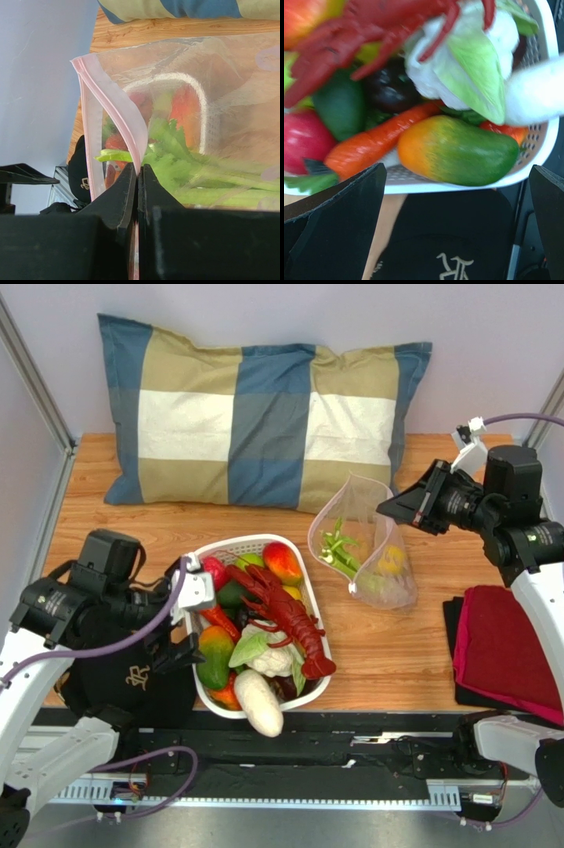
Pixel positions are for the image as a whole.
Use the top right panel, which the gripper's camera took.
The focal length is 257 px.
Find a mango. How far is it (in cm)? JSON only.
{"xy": [458, 151], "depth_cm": 23.9}
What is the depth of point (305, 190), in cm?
23.4
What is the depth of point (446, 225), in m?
0.341
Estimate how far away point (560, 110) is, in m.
0.232
